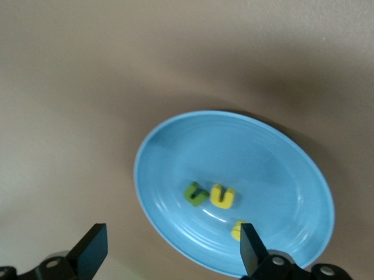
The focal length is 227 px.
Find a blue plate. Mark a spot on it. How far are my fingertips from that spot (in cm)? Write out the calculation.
Where the fingertips would meet: at (174, 227), depth ≈ 16.4 cm
Blue plate: at (263, 158), depth ≈ 20.3 cm
Ahead = object depth − fingertip depth = 20.3 − 16.4 = 3.9 cm
Right of the fingertips ≈ 7.7 cm
Down from the fingertips ≈ -4.8 cm
Total distance = √(ahead² + right² + down²) = √(3.9² + 7.7² + (-4.8)²) = 9.9 cm
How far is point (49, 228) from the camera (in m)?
0.441
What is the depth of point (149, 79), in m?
0.221
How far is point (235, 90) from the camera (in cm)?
19.3
